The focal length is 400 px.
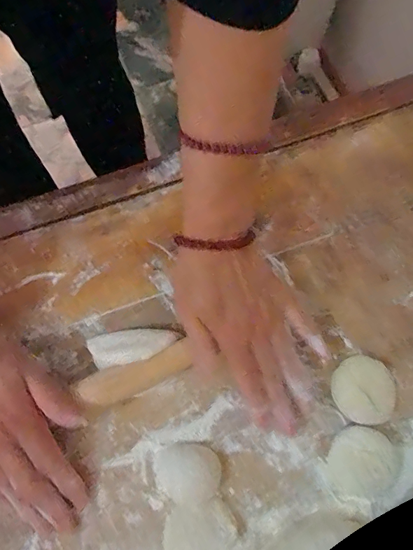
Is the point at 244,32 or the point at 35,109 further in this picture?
the point at 35,109

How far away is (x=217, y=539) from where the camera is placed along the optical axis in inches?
12.36

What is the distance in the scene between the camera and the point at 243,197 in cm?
40.2

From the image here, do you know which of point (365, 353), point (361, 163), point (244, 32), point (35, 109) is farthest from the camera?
point (35, 109)

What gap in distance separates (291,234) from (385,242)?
0.314ft

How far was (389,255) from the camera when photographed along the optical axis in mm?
403

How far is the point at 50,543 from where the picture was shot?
1.067ft

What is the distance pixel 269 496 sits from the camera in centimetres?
34.0

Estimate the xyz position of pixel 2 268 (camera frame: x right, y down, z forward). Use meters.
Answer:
(-0.198, -0.006, 0.391)

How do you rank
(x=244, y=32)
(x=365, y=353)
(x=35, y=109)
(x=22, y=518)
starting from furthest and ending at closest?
1. (x=35, y=109)
2. (x=365, y=353)
3. (x=22, y=518)
4. (x=244, y=32)

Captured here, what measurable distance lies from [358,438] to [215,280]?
0.585 ft

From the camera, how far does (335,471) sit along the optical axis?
340 mm

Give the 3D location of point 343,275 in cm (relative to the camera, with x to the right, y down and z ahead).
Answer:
(13.4, 0.0, 39.5)

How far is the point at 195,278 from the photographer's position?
1.054ft

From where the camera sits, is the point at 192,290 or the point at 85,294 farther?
the point at 85,294

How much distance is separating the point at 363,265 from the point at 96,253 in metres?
0.265

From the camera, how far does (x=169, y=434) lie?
0.350 m

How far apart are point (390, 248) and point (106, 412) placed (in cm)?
31.5

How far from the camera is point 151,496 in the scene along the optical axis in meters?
0.337

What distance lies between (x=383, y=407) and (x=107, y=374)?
9.57 inches

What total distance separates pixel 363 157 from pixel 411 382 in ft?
0.780

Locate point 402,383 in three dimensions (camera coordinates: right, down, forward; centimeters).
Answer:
(17.8, 9.8, 36.5)

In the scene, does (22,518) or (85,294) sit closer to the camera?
(22,518)
